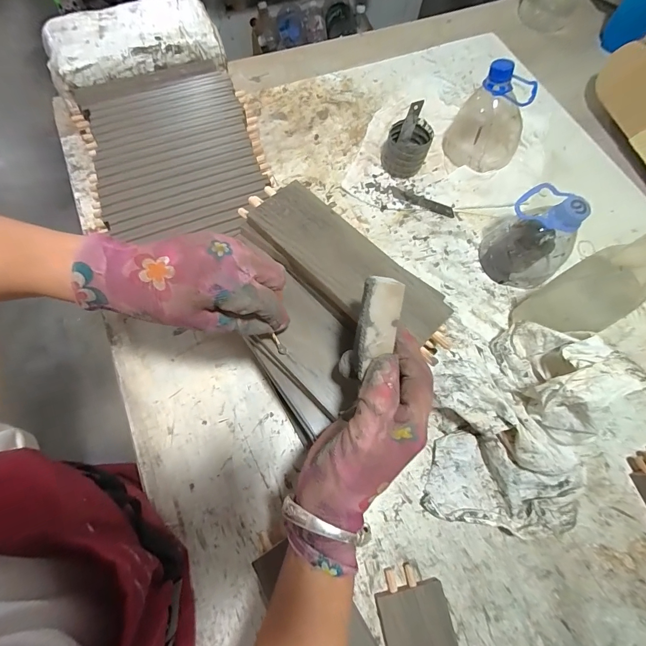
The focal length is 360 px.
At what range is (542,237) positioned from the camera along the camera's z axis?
17.09 inches

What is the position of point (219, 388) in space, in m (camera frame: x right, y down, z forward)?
(-0.123, 0.078, 0.431)

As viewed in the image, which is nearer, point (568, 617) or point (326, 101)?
point (568, 617)

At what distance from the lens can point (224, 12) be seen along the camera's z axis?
1.356 meters

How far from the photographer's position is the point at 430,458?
418mm

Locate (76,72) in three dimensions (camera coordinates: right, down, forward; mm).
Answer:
(-351, -357, 513)

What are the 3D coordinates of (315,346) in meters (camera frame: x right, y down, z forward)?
(-0.006, 0.022, 0.329)

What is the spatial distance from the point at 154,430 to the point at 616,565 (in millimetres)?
531

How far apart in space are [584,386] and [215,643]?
42.2 centimetres

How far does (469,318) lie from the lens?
48.7cm

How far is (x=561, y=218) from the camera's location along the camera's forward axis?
0.420 m

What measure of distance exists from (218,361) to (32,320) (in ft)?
4.862

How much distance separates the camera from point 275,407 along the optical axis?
0.427 metres

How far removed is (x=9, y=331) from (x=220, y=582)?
63.20 inches

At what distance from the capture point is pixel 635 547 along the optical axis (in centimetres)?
40.0

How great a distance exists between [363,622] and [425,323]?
0.304 meters

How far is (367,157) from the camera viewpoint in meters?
0.576

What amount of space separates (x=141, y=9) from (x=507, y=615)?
0.921 metres

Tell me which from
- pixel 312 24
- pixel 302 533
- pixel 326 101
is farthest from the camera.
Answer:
pixel 312 24

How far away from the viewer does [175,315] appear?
260 mm

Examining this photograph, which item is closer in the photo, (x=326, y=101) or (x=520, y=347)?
(x=520, y=347)

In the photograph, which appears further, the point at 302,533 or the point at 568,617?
the point at 568,617

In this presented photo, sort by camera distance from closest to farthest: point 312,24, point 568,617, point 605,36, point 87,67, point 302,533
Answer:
point 302,533, point 568,617, point 87,67, point 605,36, point 312,24
